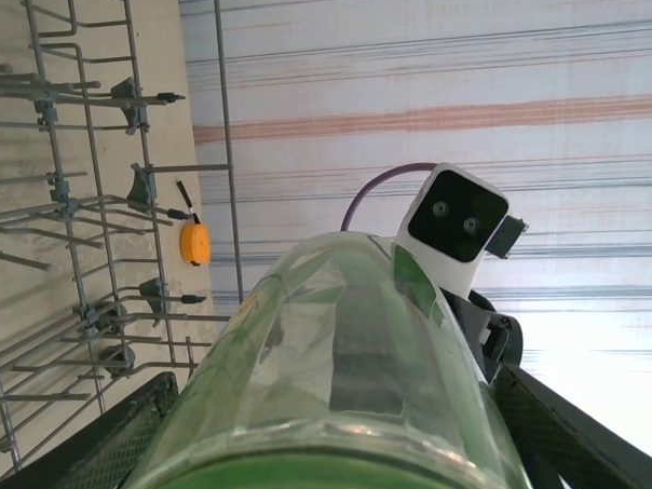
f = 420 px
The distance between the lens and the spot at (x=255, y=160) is 72.8 centimetres.
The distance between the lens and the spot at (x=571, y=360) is 73.7 centimetres.
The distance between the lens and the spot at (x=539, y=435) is 7.6 centimetres.
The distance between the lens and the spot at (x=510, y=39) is 63.1 centimetres.
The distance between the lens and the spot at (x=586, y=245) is 68.8 centimetres.
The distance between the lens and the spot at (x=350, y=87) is 67.9 centimetres.
